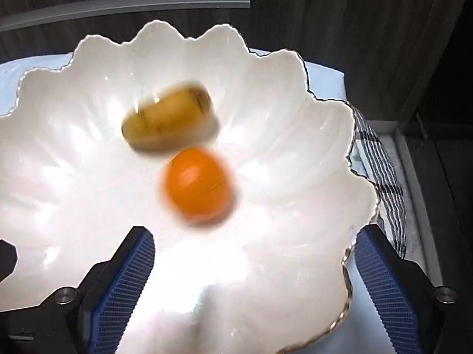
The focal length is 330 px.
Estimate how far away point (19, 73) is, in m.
0.319
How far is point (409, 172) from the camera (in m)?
0.759
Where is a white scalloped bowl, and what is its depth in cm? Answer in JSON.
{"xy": [236, 293], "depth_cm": 18.5}
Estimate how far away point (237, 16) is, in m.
0.573
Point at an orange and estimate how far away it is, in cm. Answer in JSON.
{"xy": [198, 189], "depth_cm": 18.6}
